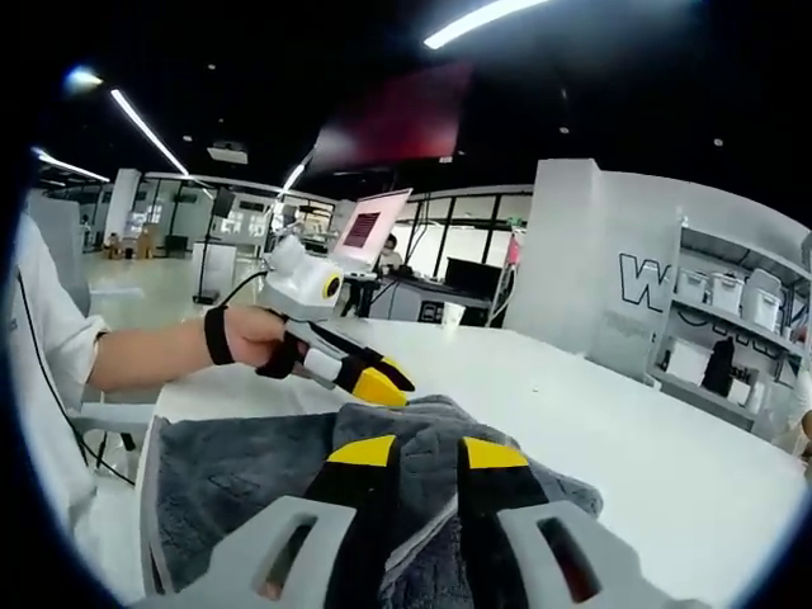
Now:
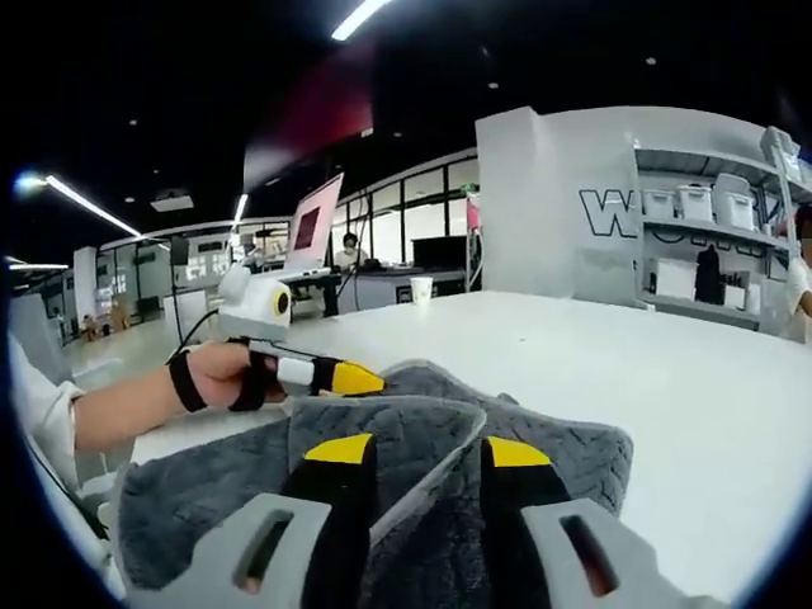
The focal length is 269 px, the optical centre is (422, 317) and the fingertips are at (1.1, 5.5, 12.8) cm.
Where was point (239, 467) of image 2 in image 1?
[279, 448]
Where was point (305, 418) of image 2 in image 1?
[353, 421]
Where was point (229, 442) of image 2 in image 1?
[270, 422]
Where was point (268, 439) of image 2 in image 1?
[309, 429]
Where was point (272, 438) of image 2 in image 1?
[313, 428]
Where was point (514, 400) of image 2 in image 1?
[517, 444]
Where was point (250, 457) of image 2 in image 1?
[291, 442]
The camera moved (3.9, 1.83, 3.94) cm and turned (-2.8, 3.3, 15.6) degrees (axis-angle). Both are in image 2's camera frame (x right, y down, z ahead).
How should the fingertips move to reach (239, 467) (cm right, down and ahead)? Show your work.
Match in image 1: (279, 448)
Lens distortion: too large to triangulate
Estimated depth ~ 14.0 cm
Right of the camera ~ -13.5 cm
Down from the camera ~ 11.1 cm
Offset = (right, down, depth) - fingertips = (-13.5, 11.1, 14.0) - (1.1, 5.5, 12.8) = (-14.6, 5.6, 1.2) cm
If I closed now, would that point be between the fingertips? no
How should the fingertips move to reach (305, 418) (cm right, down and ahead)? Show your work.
Match in image 1: (353, 421)
Lens distortion: too large to triangulate
Estimated depth ~ 18.1 cm
Right of the camera ~ -9.0 cm
Down from the camera ~ 7.7 cm
Offset = (right, down, depth) - fingertips = (-9.0, 7.7, 18.1) - (1.1, 5.5, 12.8) = (-10.1, 2.2, 5.3) cm
If I closed now, would that point be between the fingertips? no
